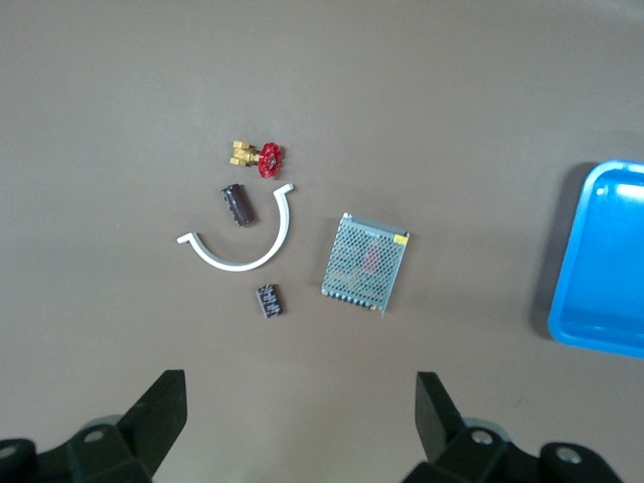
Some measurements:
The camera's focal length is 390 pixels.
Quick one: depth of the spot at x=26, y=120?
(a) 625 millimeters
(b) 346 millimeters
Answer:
(a)
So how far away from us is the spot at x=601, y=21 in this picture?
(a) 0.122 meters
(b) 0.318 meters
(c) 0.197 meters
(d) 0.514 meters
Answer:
(d)
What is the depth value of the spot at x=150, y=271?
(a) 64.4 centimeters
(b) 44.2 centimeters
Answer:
(a)
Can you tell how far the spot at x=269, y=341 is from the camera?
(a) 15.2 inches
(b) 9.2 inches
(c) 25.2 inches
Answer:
(c)
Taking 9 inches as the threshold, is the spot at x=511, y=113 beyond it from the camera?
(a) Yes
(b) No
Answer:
(a)
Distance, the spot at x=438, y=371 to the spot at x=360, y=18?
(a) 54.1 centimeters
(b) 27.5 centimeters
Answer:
(a)
